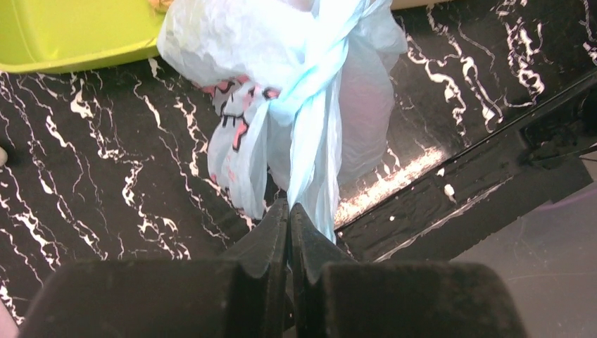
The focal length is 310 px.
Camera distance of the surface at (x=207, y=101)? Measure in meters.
0.440 meters
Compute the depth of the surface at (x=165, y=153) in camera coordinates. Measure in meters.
0.443 meters
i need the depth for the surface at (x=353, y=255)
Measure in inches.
17.3 inches
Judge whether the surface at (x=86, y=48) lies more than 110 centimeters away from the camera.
no
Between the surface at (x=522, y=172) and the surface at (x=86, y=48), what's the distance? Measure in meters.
0.655 meters
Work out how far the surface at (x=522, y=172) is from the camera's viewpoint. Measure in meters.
0.429 meters
